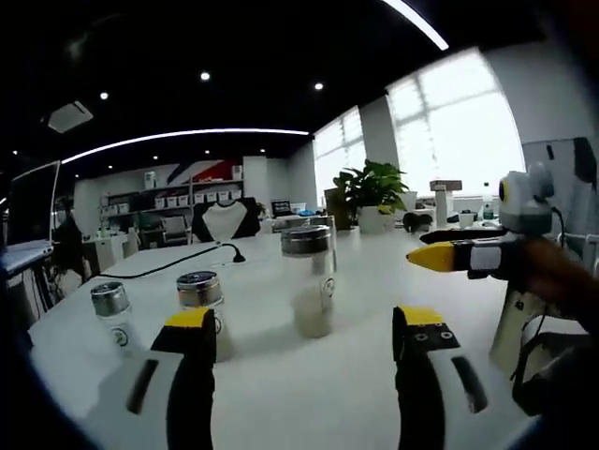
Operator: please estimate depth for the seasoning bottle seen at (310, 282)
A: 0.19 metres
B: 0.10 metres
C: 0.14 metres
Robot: A: 0.19 metres
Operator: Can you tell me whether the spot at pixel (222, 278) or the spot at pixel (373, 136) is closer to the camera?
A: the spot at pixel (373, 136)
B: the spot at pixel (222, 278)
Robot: B: the spot at pixel (222, 278)
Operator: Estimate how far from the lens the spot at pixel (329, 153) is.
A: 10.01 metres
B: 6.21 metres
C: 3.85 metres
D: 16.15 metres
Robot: C: 3.85 metres
